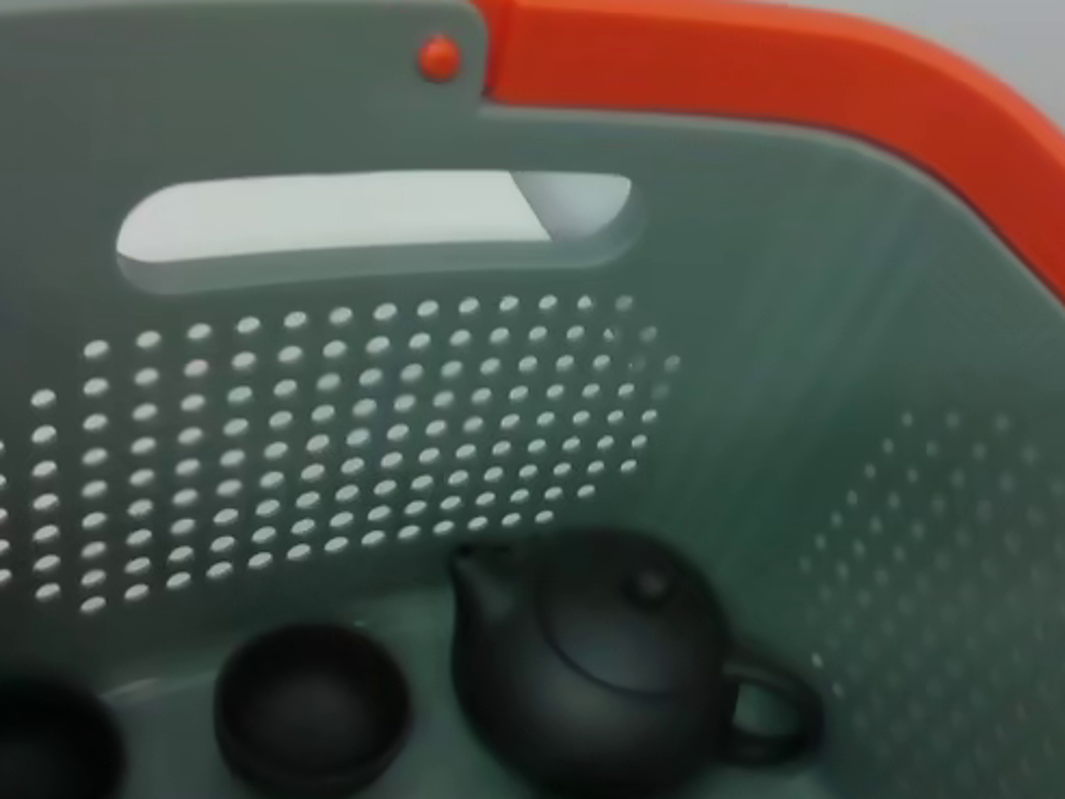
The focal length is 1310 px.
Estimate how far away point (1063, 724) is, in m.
0.317
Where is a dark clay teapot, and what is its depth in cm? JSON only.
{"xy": [600, 672], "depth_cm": 34.0}
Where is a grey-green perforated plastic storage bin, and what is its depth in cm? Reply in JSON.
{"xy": [981, 460], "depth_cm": 32.2}
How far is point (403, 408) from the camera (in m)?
0.326
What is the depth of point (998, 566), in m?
0.324
